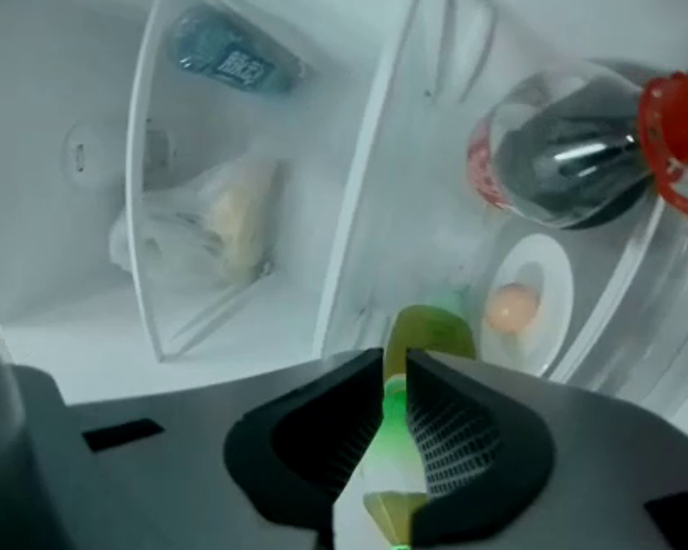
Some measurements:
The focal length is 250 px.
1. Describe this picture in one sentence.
A dark two-fingered gripper reaches into a white fridge whose shelves hold a few bottles, a pale plastic bag and an egg.
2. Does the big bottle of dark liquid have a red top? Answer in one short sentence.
Yes, its top is red.
3. Need to know the nearer one: the spot at column 395, row 76 or the point at column 235, row 57. Return JSON.
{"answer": "spot at column 395, row 76"}
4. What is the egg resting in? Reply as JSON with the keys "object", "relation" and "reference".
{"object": "egg", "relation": "in", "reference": "white oval holder"}
